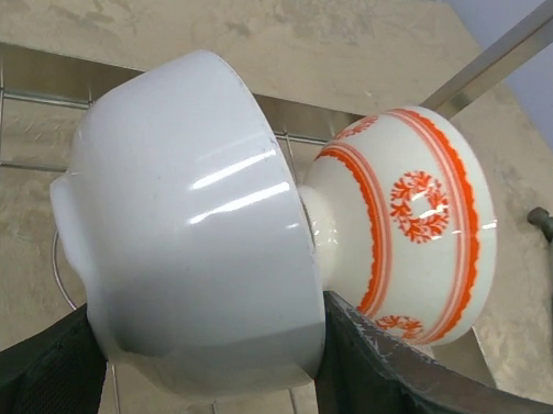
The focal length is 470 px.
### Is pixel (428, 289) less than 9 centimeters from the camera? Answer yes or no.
no

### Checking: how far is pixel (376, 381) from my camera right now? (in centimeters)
About 9.3 centimeters.

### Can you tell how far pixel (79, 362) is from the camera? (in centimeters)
Somewhere near 11.2 centimeters.

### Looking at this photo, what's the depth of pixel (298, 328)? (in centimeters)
Its depth is about 11.0 centimeters.

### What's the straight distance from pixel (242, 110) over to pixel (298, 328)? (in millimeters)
That's roughly 52 millimeters.

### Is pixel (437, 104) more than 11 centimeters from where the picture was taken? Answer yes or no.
yes

